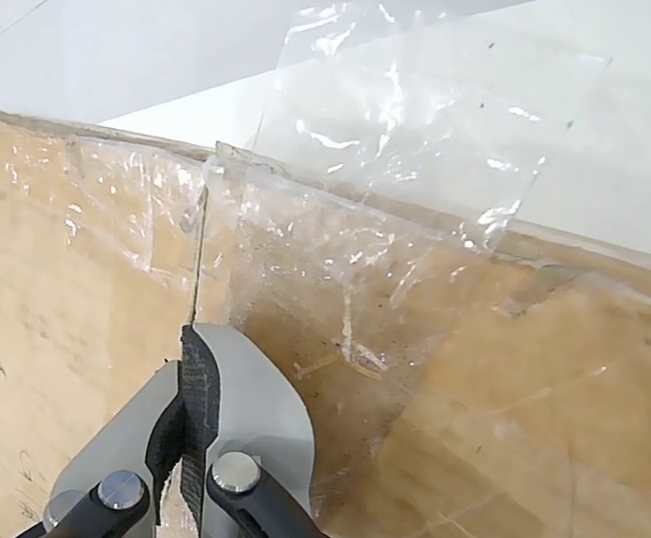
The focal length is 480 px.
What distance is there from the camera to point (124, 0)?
1.145m

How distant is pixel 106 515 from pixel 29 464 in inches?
4.97

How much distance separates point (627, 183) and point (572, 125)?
0.031 m

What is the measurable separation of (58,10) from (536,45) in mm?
1454

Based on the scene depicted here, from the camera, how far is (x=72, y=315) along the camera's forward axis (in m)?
0.140

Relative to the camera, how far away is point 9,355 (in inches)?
6.22

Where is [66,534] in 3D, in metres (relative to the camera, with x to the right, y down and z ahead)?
(-0.040, 0.041, 0.063)

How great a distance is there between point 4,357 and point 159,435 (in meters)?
0.113

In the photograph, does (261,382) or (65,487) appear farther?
(261,382)

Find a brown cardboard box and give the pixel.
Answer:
(540, 440)

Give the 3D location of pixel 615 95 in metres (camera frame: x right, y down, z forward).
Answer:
(0.107, -0.064, 0.212)

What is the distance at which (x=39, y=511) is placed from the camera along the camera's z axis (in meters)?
0.160

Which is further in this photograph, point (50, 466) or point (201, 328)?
point (50, 466)

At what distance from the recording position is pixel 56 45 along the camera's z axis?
4.196ft

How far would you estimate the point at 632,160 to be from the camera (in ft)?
0.689

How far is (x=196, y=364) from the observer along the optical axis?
0.102 m

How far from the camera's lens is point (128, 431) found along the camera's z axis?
0.090 meters

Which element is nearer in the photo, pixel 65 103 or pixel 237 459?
pixel 237 459
